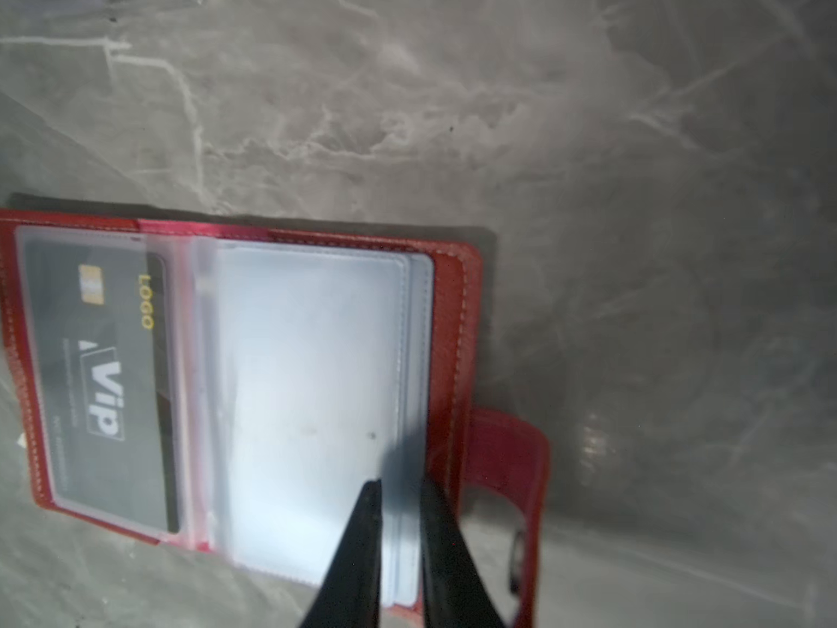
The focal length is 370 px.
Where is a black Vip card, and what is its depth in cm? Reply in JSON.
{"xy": [96, 290], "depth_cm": 11.4}
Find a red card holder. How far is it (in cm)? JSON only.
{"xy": [510, 444], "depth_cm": 9.7}
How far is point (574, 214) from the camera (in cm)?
8.6
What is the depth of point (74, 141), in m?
0.114
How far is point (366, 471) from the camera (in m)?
0.105
